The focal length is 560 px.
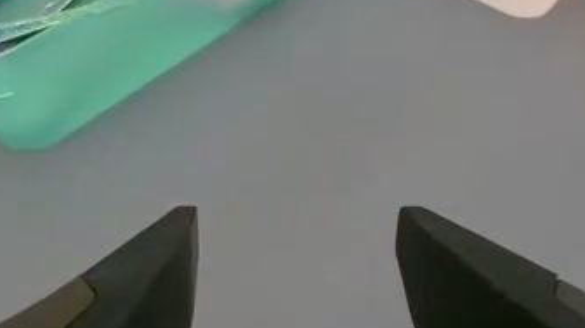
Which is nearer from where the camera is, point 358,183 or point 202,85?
point 358,183

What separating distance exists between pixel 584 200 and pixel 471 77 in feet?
0.273

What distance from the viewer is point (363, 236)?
245mm

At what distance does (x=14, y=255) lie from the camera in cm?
22.4

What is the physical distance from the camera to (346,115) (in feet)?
0.932

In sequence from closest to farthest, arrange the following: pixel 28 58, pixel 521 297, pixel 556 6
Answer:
pixel 521 297, pixel 28 58, pixel 556 6

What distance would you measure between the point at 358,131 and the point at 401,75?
4.8 centimetres

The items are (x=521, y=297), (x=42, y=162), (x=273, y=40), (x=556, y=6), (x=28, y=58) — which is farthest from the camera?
(x=556, y=6)

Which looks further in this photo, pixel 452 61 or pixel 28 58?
pixel 452 61

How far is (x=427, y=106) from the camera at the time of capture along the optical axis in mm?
292

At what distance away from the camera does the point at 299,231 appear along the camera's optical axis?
244 mm

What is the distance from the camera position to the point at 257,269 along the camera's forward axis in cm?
23.2

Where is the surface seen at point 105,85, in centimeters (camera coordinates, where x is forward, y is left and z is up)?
(25.1, 8.7, 3.6)

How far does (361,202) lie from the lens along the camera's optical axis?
0.837 ft

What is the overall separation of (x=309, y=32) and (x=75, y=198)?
15.8 cm

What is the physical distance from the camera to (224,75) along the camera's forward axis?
0.293 m

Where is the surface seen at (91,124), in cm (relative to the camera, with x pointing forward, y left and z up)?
(26.5, 9.8, 1.9)

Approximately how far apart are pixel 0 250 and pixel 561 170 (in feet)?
0.834

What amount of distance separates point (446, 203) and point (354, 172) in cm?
4.3

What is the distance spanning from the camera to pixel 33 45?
20.3 centimetres

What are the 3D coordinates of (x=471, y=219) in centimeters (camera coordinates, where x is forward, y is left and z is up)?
(25.5, -7.7, -2.4)

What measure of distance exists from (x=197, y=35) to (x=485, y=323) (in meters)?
0.240

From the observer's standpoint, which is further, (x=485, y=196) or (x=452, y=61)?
(x=452, y=61)
